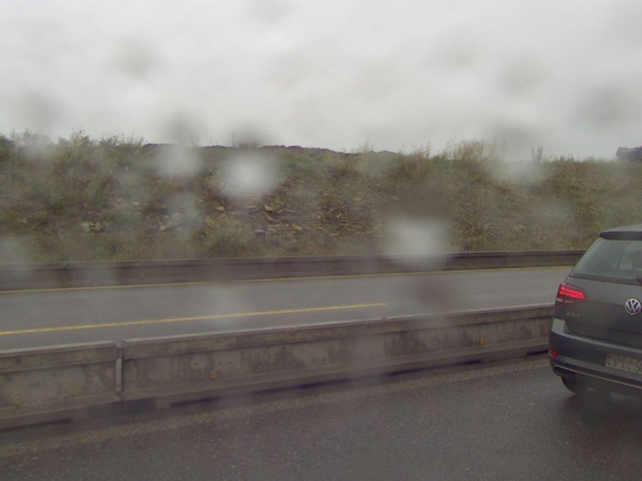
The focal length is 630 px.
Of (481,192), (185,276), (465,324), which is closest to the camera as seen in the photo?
(465,324)

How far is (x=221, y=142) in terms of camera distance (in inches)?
1049

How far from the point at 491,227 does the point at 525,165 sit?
8.54 meters

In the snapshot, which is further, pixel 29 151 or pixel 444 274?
pixel 29 151

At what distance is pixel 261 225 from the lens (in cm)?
2245

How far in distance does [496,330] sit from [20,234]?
592 inches

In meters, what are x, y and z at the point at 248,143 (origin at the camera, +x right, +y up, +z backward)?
(-3.15, 4.05, -27.00)

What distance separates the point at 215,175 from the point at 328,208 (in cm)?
469

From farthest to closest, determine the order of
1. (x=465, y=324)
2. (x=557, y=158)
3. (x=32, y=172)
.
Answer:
(x=557, y=158) > (x=32, y=172) > (x=465, y=324)

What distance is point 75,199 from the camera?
19590 millimetres

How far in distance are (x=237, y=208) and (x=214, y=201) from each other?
36.2 inches

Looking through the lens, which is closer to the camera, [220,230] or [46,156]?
[220,230]

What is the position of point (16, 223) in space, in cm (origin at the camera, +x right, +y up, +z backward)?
(-887, 47, -1768)

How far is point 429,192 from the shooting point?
2943 centimetres

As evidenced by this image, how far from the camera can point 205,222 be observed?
21.2 metres

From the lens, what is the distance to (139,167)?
892 inches

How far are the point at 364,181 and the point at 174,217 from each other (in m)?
10.2

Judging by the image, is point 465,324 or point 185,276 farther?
point 185,276

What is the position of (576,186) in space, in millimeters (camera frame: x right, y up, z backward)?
(14327, 2976, -36581)

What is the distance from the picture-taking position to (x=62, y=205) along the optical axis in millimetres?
18957

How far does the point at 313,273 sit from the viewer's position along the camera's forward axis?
1403 centimetres

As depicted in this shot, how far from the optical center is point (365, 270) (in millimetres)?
15002

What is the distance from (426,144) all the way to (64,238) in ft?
67.8
